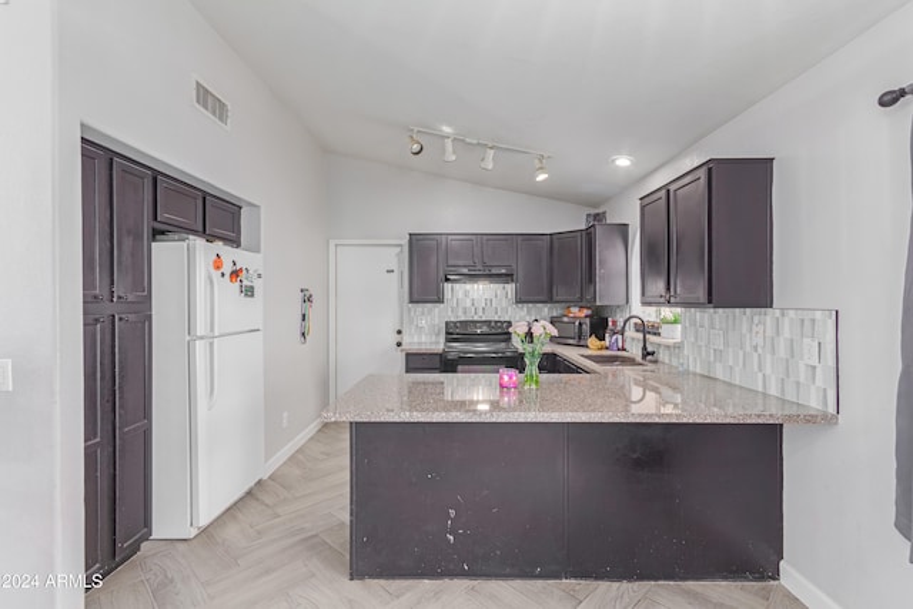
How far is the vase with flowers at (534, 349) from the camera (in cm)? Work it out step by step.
Edges: (519, 321), (536, 388)
True size ≈ 38.0 cm
Size in the image = sqrt((536 - 519)^2 + (388 - 321)^2) = 69 px
Focal length ≈ 480 px
Depth = focal length * true size / size in the image = 480 * 38.0 / 69 = 264.3 cm
